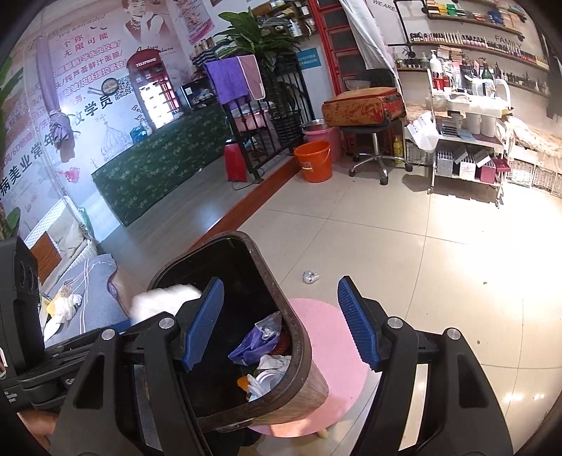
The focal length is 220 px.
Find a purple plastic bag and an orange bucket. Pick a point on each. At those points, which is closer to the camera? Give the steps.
Purple plastic bag: at (256, 344), depth ≈ 38.3 cm
Orange bucket: at (314, 161), depth ≈ 149.6 cm
Compare the depths: 38.3 < 149.6
Closer to the camera: purple plastic bag
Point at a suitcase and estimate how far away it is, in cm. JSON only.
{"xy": [361, 105], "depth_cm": 108.2}
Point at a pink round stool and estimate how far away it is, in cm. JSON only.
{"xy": [333, 354], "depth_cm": 39.6}
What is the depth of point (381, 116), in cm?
103.9
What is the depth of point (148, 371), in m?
0.048
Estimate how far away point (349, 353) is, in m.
0.387
